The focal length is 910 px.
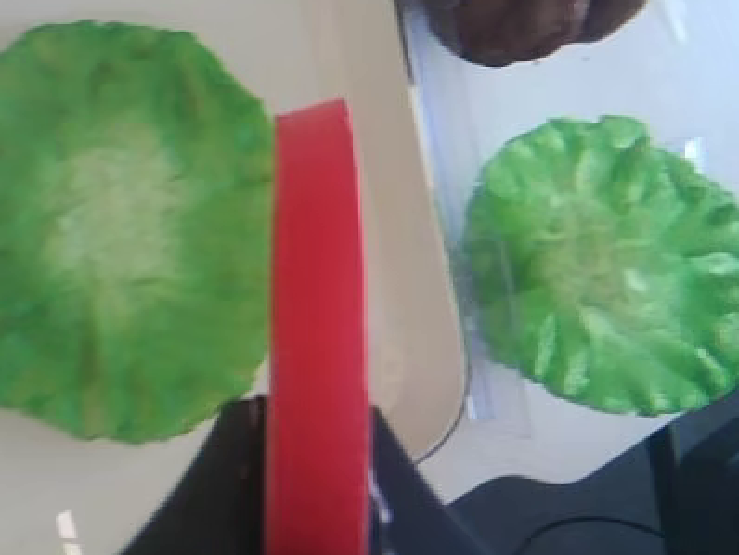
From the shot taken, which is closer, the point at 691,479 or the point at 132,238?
the point at 132,238

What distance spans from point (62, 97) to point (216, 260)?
6.7 cm

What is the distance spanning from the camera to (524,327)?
0.374 metres

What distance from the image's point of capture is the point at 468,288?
0.361m

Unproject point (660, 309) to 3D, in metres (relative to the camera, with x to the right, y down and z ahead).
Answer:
(0.105, 0.011, 0.342)

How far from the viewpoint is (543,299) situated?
14.65 inches

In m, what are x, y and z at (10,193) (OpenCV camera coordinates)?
(-0.097, -0.022, 0.238)

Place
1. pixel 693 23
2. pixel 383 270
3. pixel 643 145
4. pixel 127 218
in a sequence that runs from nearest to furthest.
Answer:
pixel 127 218, pixel 643 145, pixel 383 270, pixel 693 23

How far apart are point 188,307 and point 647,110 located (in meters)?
0.270

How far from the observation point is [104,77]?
25.3 cm

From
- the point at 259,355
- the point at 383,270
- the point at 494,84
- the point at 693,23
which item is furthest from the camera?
the point at 693,23

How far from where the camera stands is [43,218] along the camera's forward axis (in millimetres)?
244

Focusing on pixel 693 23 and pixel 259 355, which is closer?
pixel 259 355

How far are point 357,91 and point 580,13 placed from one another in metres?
0.082

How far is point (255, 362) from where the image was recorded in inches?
11.22

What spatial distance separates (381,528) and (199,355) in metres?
0.195

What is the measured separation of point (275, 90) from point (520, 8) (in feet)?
0.280

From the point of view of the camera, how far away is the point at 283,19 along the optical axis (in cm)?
31.0

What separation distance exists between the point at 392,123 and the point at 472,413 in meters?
0.127

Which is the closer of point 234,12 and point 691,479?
point 234,12

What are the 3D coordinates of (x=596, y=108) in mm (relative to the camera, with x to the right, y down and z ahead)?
(104, -78, 425)

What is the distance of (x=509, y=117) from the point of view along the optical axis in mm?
391

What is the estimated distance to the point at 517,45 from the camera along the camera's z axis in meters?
0.306
